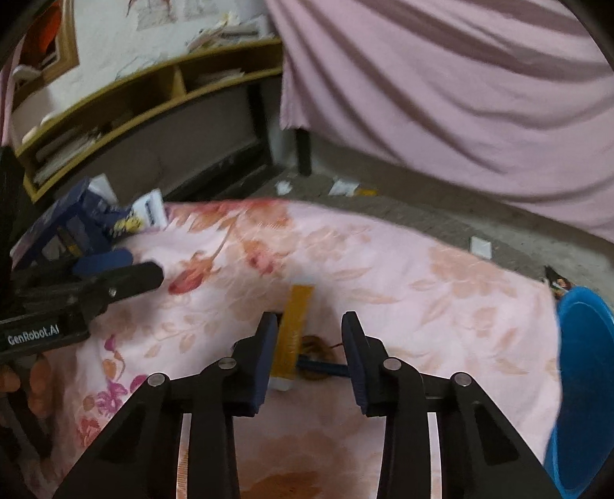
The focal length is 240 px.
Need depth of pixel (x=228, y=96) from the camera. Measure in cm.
approximately 98.0 cm
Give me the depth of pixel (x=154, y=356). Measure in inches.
approximately 4.7 in
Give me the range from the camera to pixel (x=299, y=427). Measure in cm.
approximately 9.9 cm
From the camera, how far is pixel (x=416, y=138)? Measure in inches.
approximately 26.8 in
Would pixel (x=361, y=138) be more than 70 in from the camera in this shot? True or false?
false
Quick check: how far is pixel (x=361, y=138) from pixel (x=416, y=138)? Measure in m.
approximately 0.205 m
